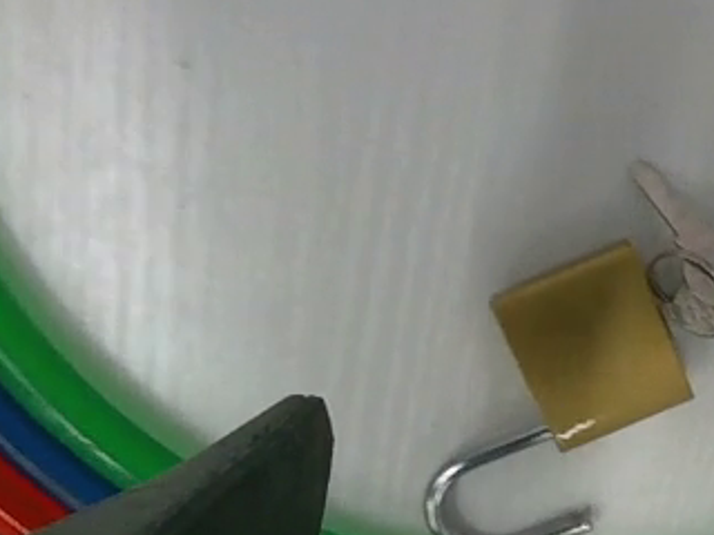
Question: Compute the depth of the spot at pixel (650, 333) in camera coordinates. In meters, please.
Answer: 0.191 meters

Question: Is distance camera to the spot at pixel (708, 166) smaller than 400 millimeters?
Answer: Yes

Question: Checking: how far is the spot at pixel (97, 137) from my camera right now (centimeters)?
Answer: 20.8 centimeters

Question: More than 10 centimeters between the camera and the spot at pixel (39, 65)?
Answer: Yes

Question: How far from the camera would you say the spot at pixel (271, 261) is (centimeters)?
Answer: 20.9 centimeters

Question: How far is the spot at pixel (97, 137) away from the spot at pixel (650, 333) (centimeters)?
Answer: 11.8 centimeters

